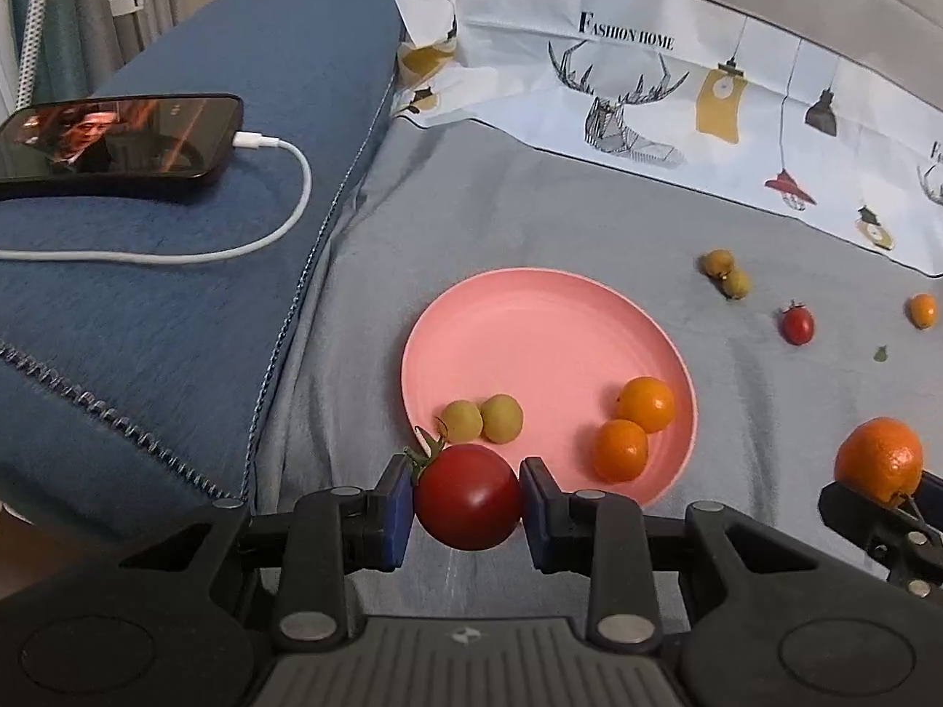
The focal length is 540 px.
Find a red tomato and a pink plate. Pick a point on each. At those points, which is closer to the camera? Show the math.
Red tomato: pixel (466, 496), depth ≈ 13.0 cm
Pink plate: pixel (559, 342), depth ≈ 38.8 cm
Depths: 13.0 < 38.8
Closer to the camera: red tomato
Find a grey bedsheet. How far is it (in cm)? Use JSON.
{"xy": [454, 201], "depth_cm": 46.7}
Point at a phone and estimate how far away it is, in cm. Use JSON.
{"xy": [166, 145], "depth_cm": 22.8}
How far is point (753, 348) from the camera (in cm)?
42.3
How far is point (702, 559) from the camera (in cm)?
8.0
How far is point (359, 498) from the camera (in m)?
0.105
